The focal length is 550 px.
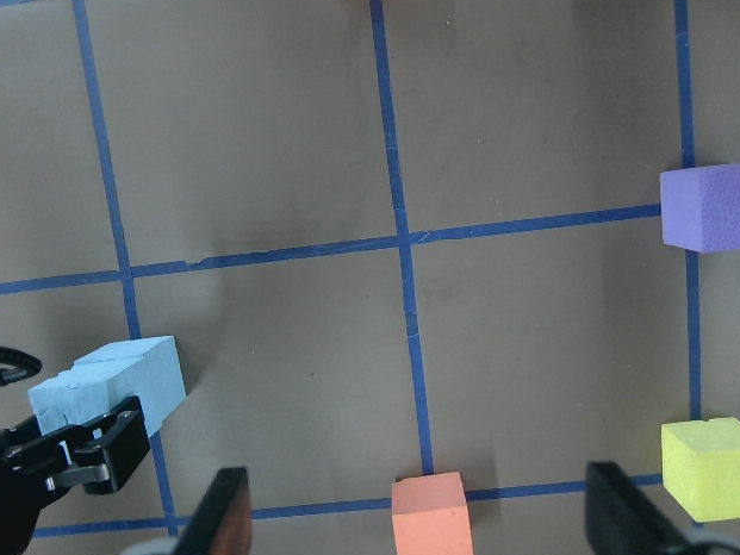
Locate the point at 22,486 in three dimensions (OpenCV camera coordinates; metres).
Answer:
(-0.200, 0.120, 0.317)

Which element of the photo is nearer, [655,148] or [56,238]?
[655,148]

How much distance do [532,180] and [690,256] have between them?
0.485 feet

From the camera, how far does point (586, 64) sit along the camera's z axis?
44.2 cm

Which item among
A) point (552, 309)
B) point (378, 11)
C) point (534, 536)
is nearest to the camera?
point (378, 11)

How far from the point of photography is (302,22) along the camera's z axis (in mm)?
449

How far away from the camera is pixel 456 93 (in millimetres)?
451

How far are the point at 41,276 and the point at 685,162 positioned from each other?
56.0 cm

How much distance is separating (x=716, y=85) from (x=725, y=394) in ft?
0.855

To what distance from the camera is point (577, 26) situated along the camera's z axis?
43.8cm

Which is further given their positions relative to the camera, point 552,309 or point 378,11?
point 552,309

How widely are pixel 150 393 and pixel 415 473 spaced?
9.46 inches

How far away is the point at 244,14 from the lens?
17.72 inches

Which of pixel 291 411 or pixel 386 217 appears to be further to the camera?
pixel 291 411

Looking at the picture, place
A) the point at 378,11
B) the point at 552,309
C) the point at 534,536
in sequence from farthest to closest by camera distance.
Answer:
1. the point at 534,536
2. the point at 552,309
3. the point at 378,11

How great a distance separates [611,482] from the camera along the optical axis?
131 mm

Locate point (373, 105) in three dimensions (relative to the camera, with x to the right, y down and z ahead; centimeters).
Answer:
(0.3, -14.2, 45.6)

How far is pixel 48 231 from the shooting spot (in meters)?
0.487

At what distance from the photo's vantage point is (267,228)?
1.563 ft

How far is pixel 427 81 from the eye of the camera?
45.1cm

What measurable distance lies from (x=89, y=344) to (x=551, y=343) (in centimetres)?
41.0

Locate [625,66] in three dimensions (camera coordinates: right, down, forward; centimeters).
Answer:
(20.4, -16.9, 44.1)

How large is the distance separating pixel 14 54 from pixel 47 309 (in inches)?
8.64
